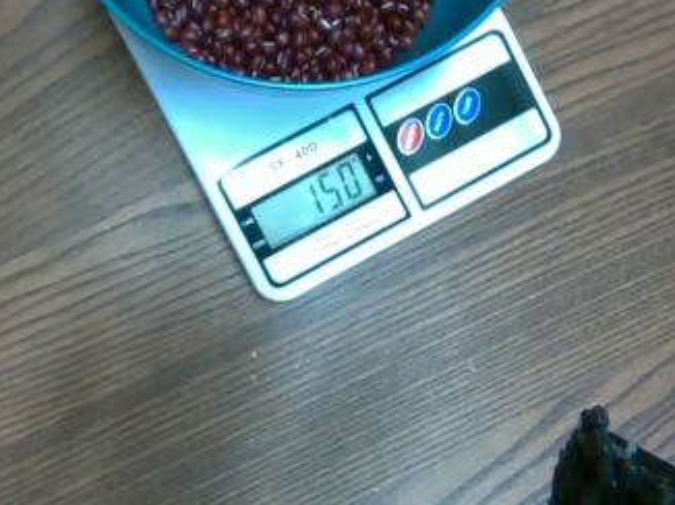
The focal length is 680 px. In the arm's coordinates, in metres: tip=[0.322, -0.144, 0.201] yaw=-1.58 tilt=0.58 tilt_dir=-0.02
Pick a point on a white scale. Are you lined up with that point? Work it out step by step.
White scale: pixel (336, 168)
Going straight down, the gripper lands at: (240, 353)
Offset right in the image ≈ 0.040 m
Offset up in the image ≈ 0.080 m
Image right, in the arm's axes = (cos(yaw), sin(yaw)) = (cos(-1.58), sin(-1.58)) = (-0.009, -1.000)
Image up, in the arm's axes = (-sin(yaw), cos(yaw)) = (1.000, -0.009)
Move = offset right · image right + offset up · image up = 0.040 · (-0.009, -1.000) + 0.080 · (1.000, -0.009) = (0.080, -0.041) m
New position = tip + move = (0.322, -0.144) + (0.080, -0.041) = (0.402, -0.185) m
Distance to move = √(0.080² + (-0.041)²) = 0.090 m
Lined up (within 0.02 m)? 0.090 ≥ 0.02, so no
